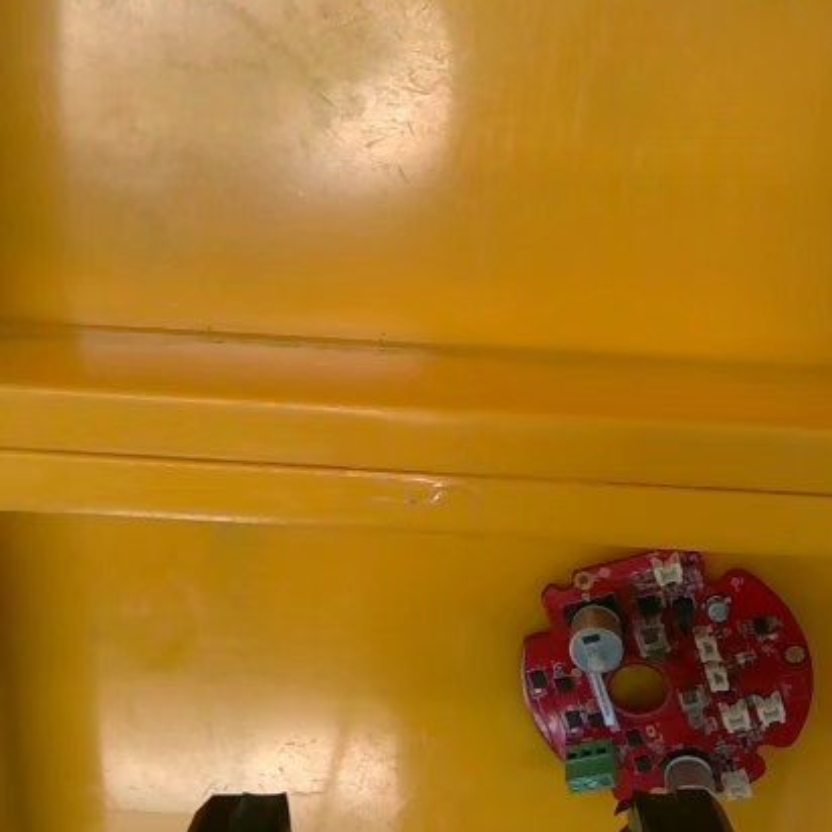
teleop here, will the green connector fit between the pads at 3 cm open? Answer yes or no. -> Yes.
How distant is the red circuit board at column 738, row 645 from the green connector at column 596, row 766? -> It's about 6 cm.
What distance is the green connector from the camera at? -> Depth: 26 cm.
